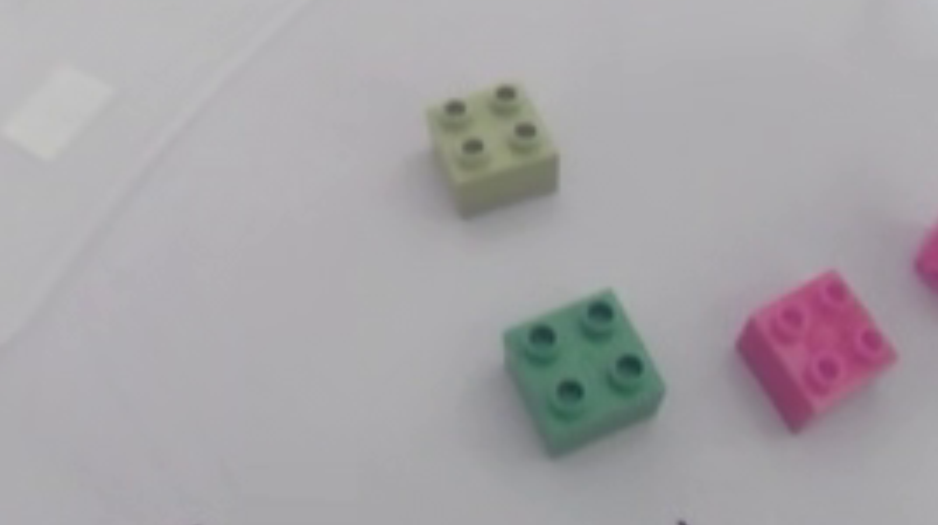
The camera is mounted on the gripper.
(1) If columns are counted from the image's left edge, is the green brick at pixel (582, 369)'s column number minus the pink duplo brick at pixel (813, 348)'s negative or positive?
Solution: negative
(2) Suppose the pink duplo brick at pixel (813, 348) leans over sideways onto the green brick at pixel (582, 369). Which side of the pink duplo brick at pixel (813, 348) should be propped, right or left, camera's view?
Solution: left
